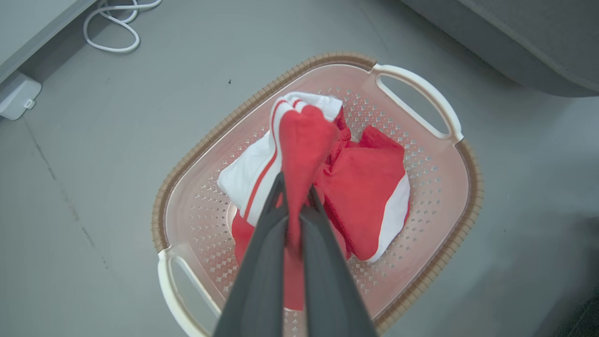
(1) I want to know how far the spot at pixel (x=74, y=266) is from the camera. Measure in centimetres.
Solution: 36.4 centimetres
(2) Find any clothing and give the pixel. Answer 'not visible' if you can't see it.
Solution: (x=364, y=187)
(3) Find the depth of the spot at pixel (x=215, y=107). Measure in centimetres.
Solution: 41.9 centimetres
